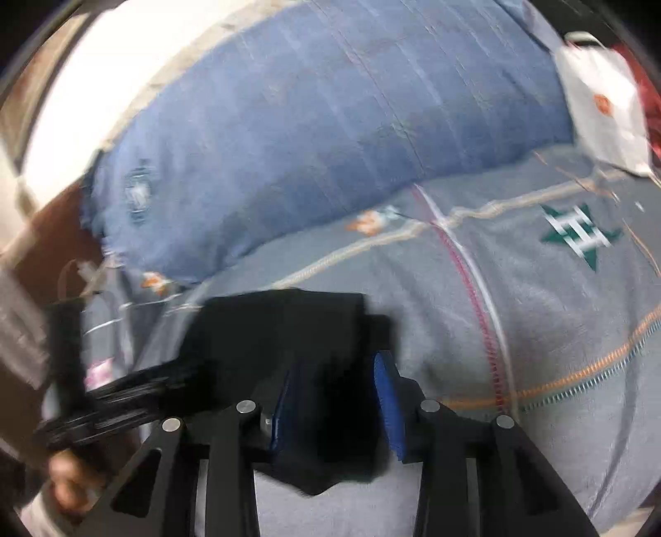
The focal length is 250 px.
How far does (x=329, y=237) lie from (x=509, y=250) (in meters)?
0.250

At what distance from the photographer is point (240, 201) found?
0.434 meters

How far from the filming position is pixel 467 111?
0.299m

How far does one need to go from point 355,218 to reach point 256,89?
0.993ft

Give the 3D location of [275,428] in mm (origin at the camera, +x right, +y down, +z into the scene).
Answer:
(-18, 44, 73)

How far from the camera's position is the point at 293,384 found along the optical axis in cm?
9.9

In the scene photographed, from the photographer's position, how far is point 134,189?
440 millimetres

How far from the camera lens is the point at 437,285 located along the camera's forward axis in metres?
0.217

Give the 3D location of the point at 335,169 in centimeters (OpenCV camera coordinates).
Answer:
(0.6, -20.5, 39.2)

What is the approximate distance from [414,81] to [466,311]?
37.5 centimetres

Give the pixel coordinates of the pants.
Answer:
(281, 331)

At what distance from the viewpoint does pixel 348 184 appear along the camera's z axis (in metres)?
0.408

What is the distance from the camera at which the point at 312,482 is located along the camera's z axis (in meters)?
0.129

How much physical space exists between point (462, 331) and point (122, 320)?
0.596 metres

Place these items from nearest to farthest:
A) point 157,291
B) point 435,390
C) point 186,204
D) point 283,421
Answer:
1. point 283,421
2. point 435,390
3. point 186,204
4. point 157,291

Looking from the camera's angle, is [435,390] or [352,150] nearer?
[435,390]

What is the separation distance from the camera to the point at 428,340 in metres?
0.187

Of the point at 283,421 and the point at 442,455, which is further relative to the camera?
the point at 283,421
